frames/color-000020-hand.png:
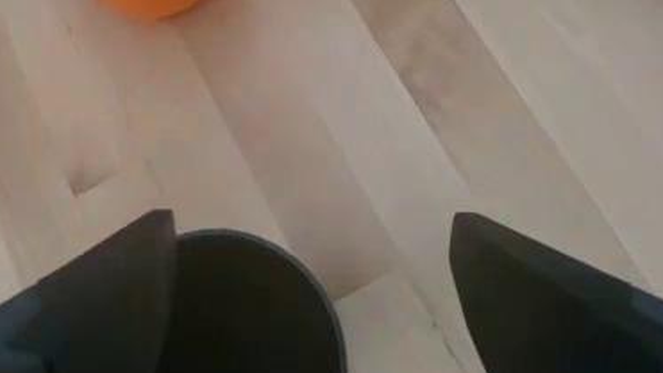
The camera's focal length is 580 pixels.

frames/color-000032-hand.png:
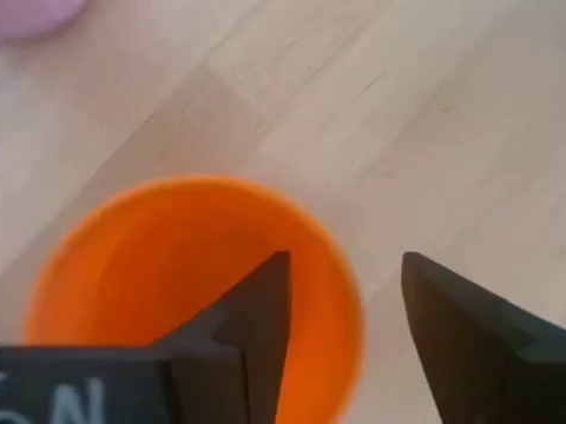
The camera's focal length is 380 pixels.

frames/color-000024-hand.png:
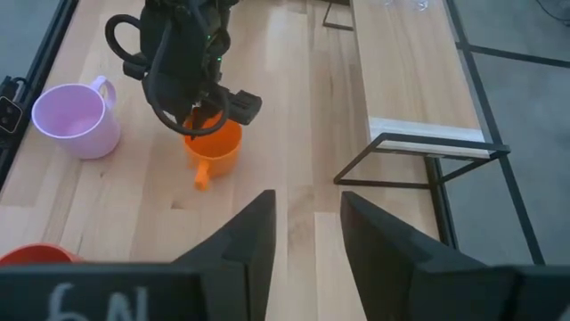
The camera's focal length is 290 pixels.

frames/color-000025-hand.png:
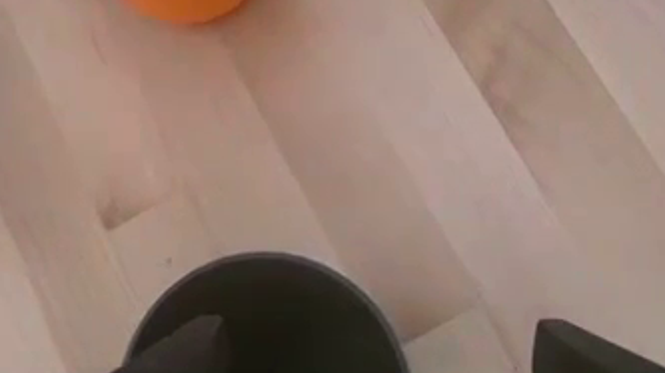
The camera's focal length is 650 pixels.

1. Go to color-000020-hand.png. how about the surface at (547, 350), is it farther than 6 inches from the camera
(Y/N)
N
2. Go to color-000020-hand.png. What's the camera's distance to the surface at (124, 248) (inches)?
3.2 inches
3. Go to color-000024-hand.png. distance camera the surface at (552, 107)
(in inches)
79.3 inches
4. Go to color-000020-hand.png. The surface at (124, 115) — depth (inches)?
12.2 inches
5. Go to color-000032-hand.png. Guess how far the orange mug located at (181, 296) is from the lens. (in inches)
6.9 inches
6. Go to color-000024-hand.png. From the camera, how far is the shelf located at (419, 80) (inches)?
18.1 inches
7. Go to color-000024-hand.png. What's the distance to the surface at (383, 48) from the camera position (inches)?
18.5 inches
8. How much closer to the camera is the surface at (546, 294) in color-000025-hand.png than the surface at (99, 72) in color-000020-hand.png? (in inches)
1.9 inches
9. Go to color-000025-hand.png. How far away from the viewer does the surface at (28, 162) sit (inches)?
12.8 inches
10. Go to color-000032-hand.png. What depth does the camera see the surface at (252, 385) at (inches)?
2.6 inches
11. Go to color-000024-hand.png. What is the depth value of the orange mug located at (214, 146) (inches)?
18.3 inches
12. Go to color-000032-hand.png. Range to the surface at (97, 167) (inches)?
6.9 inches
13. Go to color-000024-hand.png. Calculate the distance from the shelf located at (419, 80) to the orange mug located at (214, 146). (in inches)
13.6 inches
